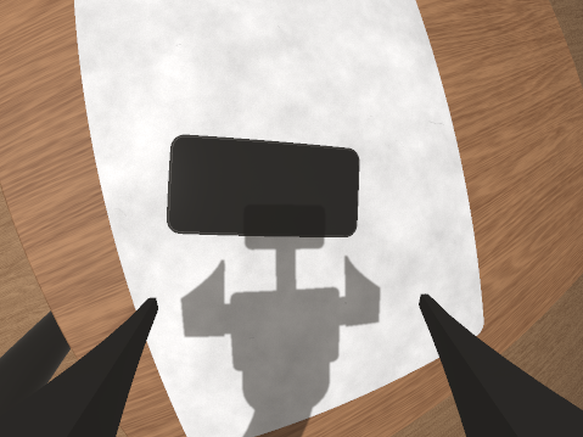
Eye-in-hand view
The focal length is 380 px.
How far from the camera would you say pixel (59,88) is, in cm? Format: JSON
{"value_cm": 24.3}

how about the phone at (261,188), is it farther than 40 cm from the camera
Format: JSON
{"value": false}

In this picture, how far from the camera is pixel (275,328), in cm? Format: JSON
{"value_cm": 30.5}

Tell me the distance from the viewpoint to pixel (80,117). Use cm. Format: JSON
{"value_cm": 25.1}

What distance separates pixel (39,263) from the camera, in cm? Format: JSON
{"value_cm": 24.7}

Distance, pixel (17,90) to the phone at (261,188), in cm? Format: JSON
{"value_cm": 21.8}

